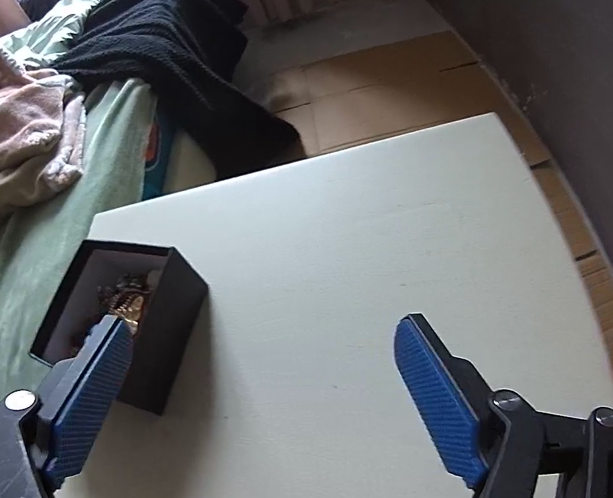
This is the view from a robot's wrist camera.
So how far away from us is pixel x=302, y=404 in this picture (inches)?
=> 9.5 inches
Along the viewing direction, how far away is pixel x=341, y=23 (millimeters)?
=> 1344 millimeters
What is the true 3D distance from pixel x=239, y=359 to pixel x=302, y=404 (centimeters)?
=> 5.8 centimeters
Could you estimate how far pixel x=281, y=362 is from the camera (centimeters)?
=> 26.2 centimeters
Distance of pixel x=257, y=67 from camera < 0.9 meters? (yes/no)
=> no
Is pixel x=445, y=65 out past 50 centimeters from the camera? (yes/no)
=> yes
